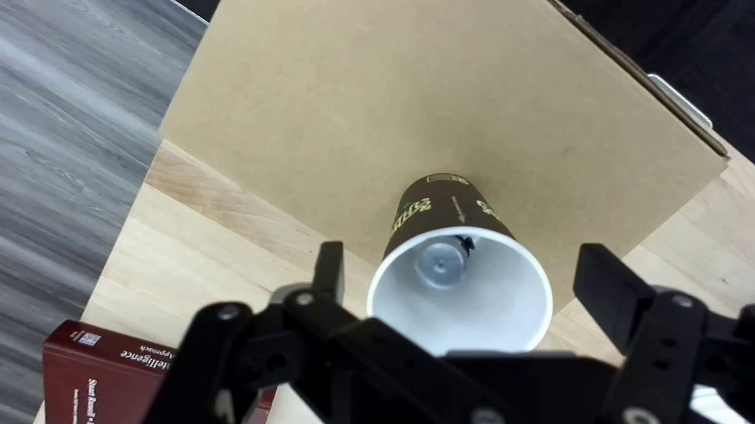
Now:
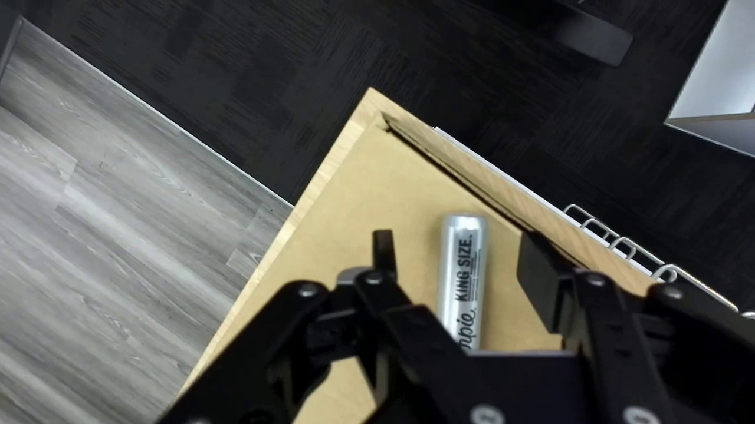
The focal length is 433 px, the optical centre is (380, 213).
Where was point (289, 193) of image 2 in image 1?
hidden
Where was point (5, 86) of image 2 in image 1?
out of view
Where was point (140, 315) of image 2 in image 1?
[91, 166]
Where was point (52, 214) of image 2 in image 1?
out of view
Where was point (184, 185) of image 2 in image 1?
[114, 20]
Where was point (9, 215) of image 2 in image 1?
out of view
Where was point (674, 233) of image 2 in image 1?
hidden
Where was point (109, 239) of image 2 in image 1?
[39, 86]
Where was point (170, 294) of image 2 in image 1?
[119, 142]
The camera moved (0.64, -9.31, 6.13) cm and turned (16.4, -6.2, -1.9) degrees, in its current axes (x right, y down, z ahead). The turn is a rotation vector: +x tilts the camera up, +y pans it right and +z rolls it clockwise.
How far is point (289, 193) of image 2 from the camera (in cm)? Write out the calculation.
Match in image 1: hidden, so can't triangulate
Depth ≈ 119.2 cm
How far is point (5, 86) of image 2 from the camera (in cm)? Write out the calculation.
Match in image 1: out of view, so can't triangulate
Depth ≈ 125.8 cm
